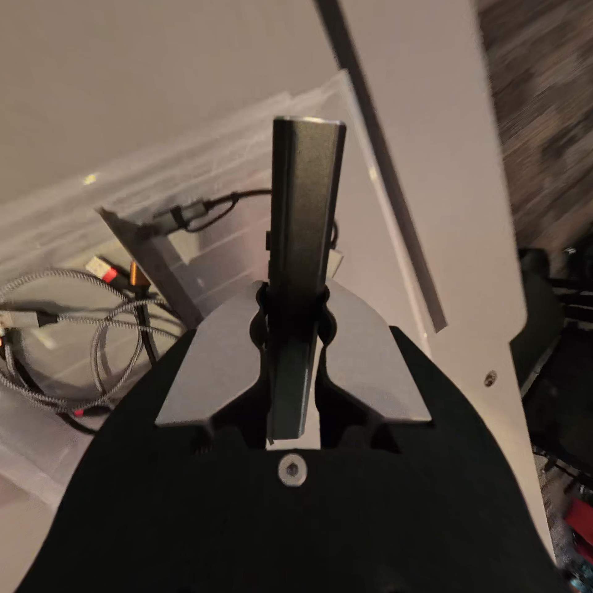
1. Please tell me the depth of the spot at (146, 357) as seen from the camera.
221 millimetres
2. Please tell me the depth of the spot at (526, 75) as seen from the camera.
1237 millimetres
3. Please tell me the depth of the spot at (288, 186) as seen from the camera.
86 millimetres
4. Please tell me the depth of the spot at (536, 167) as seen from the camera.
1400 millimetres
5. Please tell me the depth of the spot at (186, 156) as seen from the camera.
199 millimetres
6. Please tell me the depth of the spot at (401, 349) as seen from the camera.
85 millimetres
